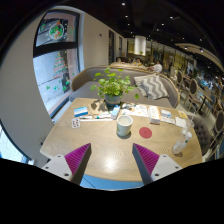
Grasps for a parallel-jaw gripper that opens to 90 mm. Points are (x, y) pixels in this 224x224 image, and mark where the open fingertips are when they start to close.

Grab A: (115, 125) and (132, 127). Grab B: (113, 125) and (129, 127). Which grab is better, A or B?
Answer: A

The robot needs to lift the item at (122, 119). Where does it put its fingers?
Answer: [[115, 125], [132, 127]]

